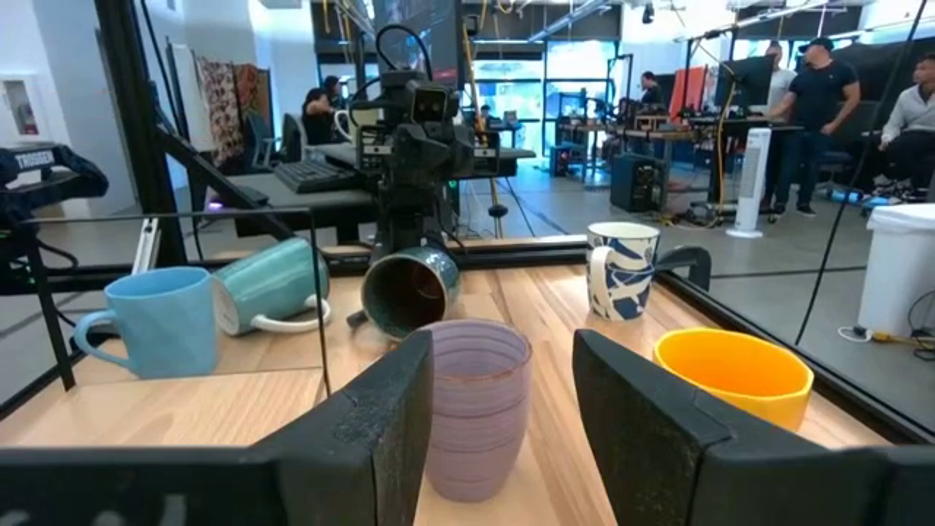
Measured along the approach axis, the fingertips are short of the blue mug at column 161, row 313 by 0.294 m.
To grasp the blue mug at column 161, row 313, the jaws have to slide left.
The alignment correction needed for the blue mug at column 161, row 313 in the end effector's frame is 0.289 m left and 0.135 m down.
